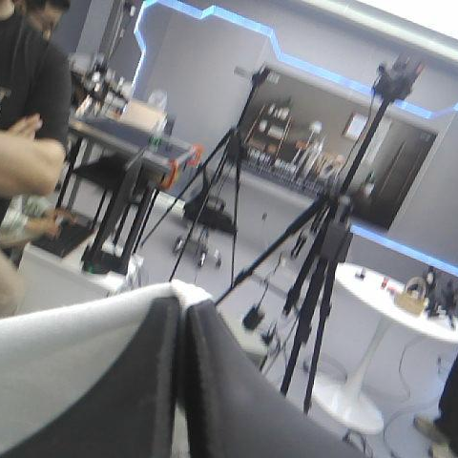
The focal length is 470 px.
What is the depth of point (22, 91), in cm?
77.2
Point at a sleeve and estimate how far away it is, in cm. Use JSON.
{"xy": [49, 100], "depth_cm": 79.1}
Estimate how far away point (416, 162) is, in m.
4.776
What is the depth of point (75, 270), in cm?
177.7
